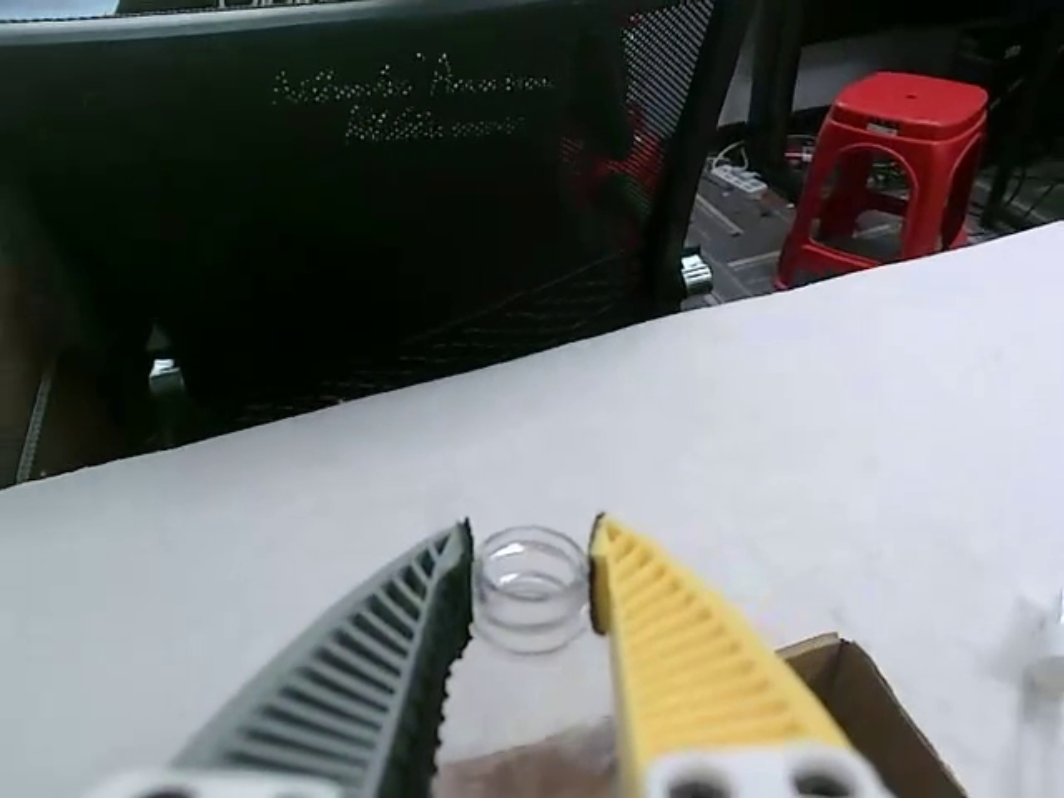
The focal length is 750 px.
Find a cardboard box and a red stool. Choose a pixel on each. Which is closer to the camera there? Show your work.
Cardboard box: pixel (822, 655), depth: about 25.8 cm
Red stool: pixel (918, 120), depth: about 147.6 cm
Depths: 25.8 < 147.6
Closer to the camera: cardboard box
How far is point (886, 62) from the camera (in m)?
2.219
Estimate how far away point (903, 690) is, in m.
0.298
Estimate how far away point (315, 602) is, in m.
0.346
